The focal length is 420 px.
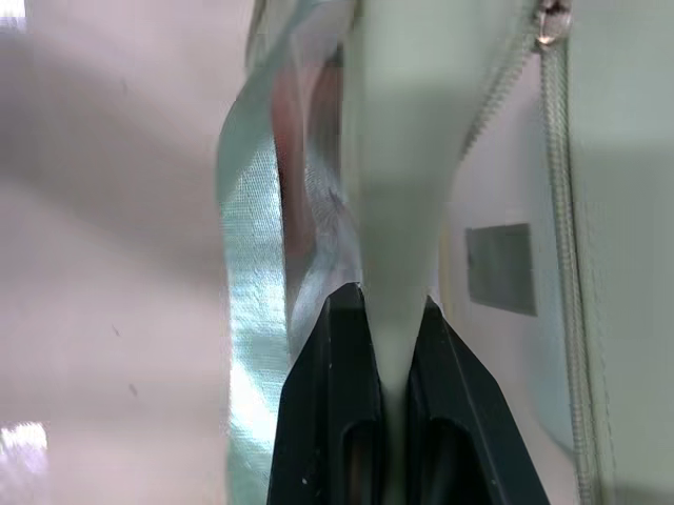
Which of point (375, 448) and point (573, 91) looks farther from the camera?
point (573, 91)

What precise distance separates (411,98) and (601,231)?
2.16 inches

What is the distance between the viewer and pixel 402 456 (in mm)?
64

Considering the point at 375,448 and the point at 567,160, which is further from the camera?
the point at 567,160

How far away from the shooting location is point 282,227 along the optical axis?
105 millimetres

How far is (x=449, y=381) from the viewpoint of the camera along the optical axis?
63 mm

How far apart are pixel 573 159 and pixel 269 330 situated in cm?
8.2

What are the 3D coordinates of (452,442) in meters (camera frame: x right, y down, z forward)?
(0.017, 0.027, 0.059)

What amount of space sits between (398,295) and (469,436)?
0.87 inches

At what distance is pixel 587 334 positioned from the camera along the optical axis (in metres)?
0.088

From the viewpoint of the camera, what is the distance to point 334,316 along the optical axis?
71mm

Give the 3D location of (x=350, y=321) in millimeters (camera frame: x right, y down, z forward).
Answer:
(3, 12, 70)

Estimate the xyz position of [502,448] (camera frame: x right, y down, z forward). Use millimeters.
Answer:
(24, 27, 58)

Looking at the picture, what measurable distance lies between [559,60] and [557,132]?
1.4 centimetres

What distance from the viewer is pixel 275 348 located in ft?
0.362

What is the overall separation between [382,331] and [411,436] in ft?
0.053

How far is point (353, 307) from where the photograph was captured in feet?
0.237

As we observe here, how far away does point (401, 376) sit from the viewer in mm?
66

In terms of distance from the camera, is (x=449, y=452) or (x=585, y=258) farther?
(x=585, y=258)

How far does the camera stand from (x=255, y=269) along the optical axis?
0.108 meters
